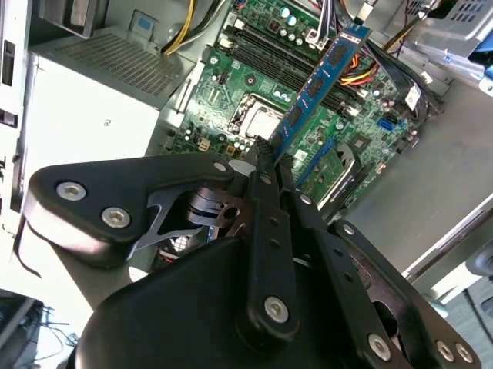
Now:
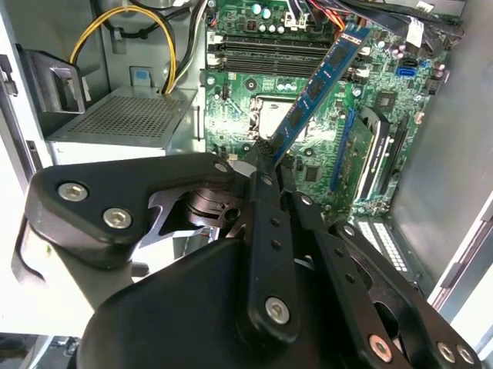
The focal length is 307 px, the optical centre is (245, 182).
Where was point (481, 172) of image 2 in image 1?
[416, 232]
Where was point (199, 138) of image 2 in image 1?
[178, 111]
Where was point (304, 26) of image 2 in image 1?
[321, 48]
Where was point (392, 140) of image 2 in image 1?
[353, 179]
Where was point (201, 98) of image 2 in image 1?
[196, 73]
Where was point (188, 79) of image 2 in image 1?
[191, 49]
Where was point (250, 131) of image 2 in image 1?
[232, 123]
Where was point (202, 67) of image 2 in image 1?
[210, 44]
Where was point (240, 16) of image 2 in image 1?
[267, 12]
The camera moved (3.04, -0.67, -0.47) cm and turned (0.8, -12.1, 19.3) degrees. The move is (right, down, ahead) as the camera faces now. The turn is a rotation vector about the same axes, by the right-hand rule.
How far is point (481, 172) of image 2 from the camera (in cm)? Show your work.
In image 1: (416, 232)
Lens distortion: small
Corrected for the turn = (416, 232) rotated by (-0.8, 12.1, -19.3) degrees = (523, 164)
Disparity in x = 523 - 481 = 42 px
Pixels from centre = 523 - 245 = 278 px
Depth = (focal length · move right - pixels from centre · move ahead) / disparity = (307 · 3.04 - 278 · (-0.47)) / 42 = (933.28 - (-130.66)) / 42 = 1063.94 / 42 = 25.3 cm
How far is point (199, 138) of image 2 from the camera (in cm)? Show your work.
In image 1: (178, 111)
Lens distortion: small
Corrected for the turn = (178, 111) rotated by (-0.8, 12.1, -19.3) degrees = (225, 132)
Disparity in x = 225 - 199 = 26 px
Pixels from centre = 225 - 245 = -20 px
Depth = (focal length · move right - pixels from centre · move ahead) / disparity = (307 · 3.04 - (-20) · (-0.47)) / 26 = (933.28 - 9.4) / 26 = 923.88 / 26 = 35.5 cm
